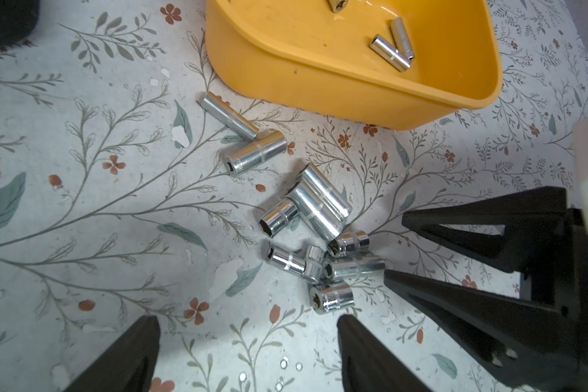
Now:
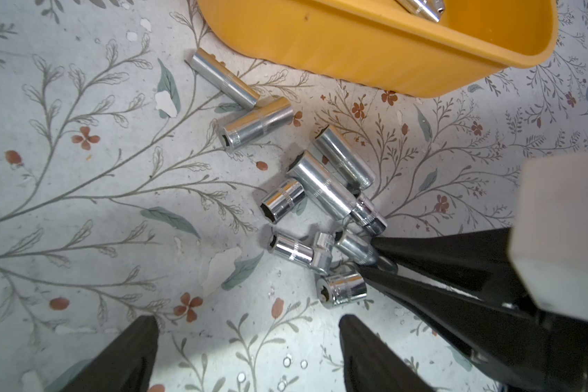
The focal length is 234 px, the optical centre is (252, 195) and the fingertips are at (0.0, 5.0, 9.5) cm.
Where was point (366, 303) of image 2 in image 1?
[355, 310]
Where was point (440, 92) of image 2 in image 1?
[414, 125]
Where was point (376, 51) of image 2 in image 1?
[354, 95]
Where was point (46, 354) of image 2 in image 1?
[73, 349]
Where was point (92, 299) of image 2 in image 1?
[114, 302]
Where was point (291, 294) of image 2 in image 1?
[287, 301]
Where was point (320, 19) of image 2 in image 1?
[307, 73]
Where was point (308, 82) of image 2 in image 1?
[299, 117]
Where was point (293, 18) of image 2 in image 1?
[285, 71]
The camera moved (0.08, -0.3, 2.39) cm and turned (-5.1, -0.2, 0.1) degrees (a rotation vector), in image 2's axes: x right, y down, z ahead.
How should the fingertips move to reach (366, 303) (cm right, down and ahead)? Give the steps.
In image 1: (355, 310)
Lens distortion: small
Without the rotation = (355, 310) rotated by (5.1, 0.2, -0.1) degrees = (352, 285)
Disparity in y = 285 - 303 = -18 px
Pixels from centre = 285 - 195 = 90 px
Depth = (focal length * move down - pixels from centre * move ahead) / disparity = (234 * (-0.3) - 90 * 2.39) / (-18) = (-70.2 - 215.1) / (-18) = -285.3 / (-18) = 15.9 cm
Right of the camera: about 7.8 cm
Down from the camera: about 6.9 cm
From the fingertips = (right, down, depth) - fingertips = (7.8, 6.9, 15.9) - (0.0, 5.0, 9.5) = (7.8, 1.9, 6.4) cm
Would closing now pinch that exact spot? no
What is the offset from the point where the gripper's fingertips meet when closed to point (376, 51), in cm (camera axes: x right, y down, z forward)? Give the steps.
In image 1: (354, 95)
Lens distortion: small
Without the rotation = (354, 95) rotated by (5.1, 0.2, -0.1) degrees = (359, 69)
Disparity in y = 69 - 51 = 18 px
Pixels from centre = 69 - 195 = -126 px
Depth = (focal length * move down - pixels from centre * move ahead) / disparity = (234 * (-0.3) - (-126) * 2.39) / 18 = (-70.2 - (-301.14)) / 18 = 230.94 / 18 = 12.8 cm
Right of the camera: about 6.8 cm
Down from the camera: about -7.4 cm
From the fingertips = (right, down, depth) - fingertips = (6.8, -7.4, 12.8) - (0.0, 5.0, 9.5) = (6.8, -12.4, 3.3) cm
Would closing now pinch that exact spot? no
